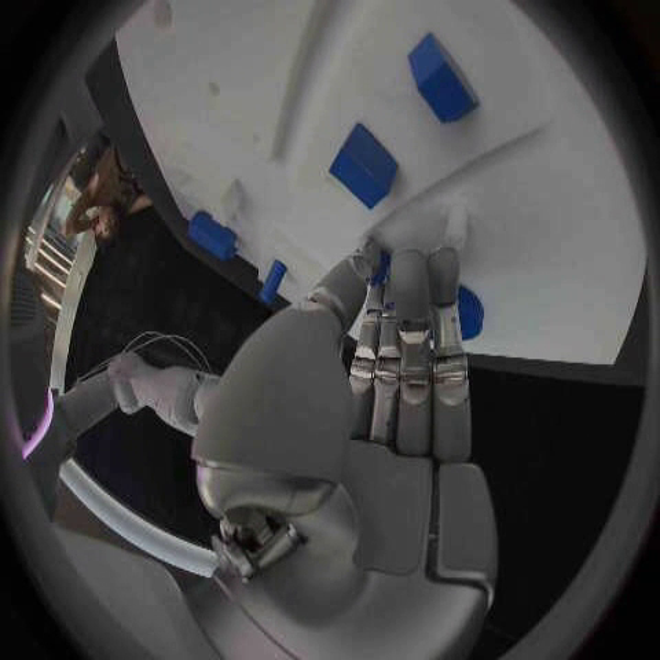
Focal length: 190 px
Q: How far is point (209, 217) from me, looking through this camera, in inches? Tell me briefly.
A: Estimated at 7.5 inches.
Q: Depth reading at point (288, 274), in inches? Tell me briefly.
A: I'd estimate 8.2 inches.
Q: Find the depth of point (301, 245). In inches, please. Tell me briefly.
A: It's 6.5 inches away.
